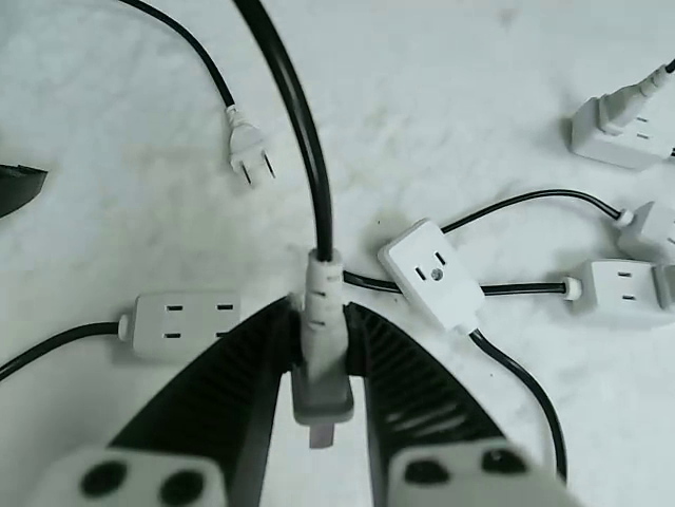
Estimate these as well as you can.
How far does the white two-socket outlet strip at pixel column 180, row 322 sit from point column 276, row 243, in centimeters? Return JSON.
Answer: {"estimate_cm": 6.3}
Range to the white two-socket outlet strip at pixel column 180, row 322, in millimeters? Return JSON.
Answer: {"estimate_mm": 211}
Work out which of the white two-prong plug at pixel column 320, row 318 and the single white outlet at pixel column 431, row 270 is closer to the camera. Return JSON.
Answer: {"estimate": "white two-prong plug"}
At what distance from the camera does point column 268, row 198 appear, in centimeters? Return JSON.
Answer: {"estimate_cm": 25.7}
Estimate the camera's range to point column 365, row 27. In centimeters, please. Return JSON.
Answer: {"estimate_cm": 30.8}
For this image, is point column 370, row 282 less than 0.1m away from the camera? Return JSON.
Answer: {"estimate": false}
